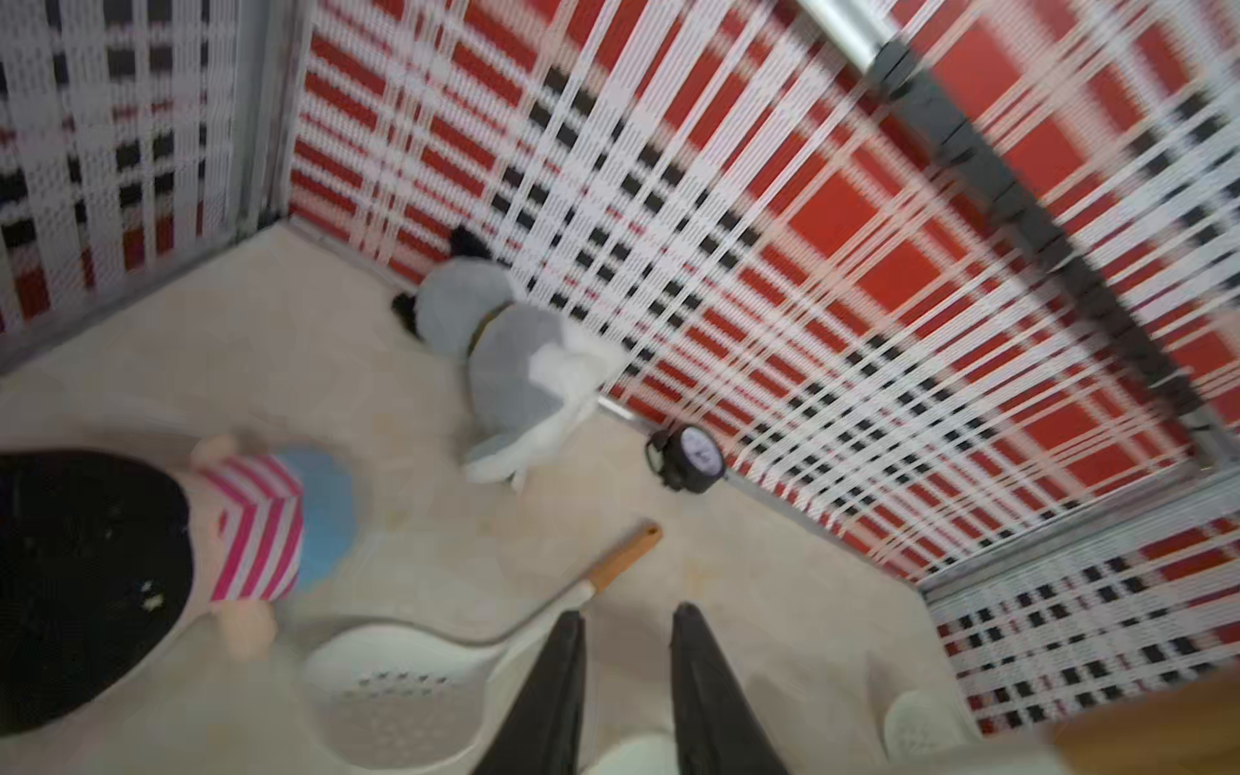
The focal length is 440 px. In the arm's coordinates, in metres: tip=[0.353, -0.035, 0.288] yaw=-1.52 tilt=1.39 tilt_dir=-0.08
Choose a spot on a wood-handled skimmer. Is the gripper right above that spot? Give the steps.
Wood-handled skimmer: at (395, 677)
Going straight down, the gripper lands: below the picture
Offset right in the picture: about 0.002 m
Offset up in the picture: about 0.069 m
Picture right, in the arm's axes = (cos(yaw), sin(yaw)) = (cos(-1.52), sin(-1.52)) = (0.051, -0.999)
Picture up, in the arm's axes = (-sin(yaw), cos(yaw)) = (0.999, 0.051)
Move = offset right * picture right + offset up * picture up = 0.002 * (0.051, -0.999) + 0.069 * (0.999, 0.051) = (0.069, 0.002) m
Goal = tip + move = (0.353, -0.035) + (0.069, 0.002) = (0.422, -0.033) m
Length of the move = sqrt(0.069^2 + 0.002^2) = 0.069 m
Lined up (within 0.02 m)? 0.069 >= 0.02, so no
